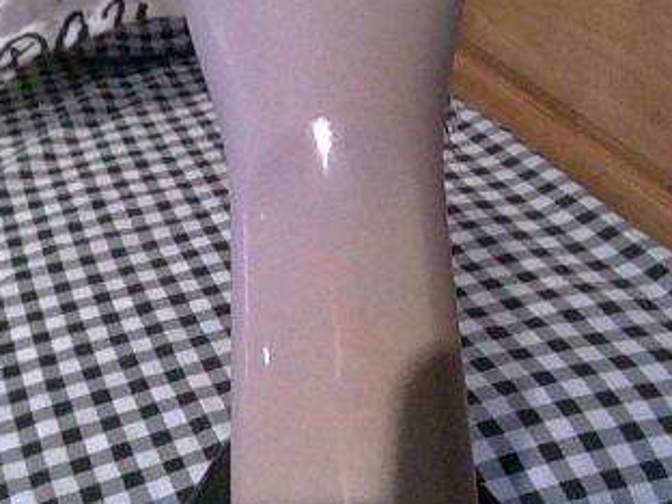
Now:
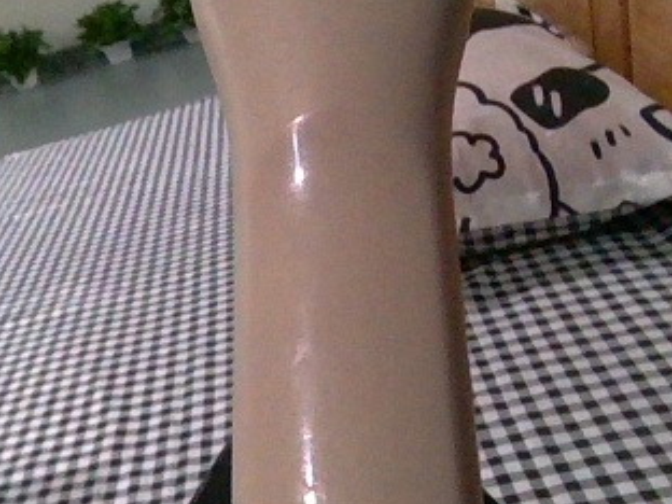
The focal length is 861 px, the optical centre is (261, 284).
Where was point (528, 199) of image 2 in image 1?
out of view
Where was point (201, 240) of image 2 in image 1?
out of view
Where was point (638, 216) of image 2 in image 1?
hidden
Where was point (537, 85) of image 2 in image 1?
out of view
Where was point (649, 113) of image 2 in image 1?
out of view
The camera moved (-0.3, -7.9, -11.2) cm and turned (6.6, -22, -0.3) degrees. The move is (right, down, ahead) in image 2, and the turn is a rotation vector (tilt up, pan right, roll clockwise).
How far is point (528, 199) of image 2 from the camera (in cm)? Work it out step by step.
In image 1: out of view, so can't triangulate
Depth ≈ 79.5 cm
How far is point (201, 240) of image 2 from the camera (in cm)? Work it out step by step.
In image 1: out of view, so can't triangulate
Depth ≈ 110.3 cm
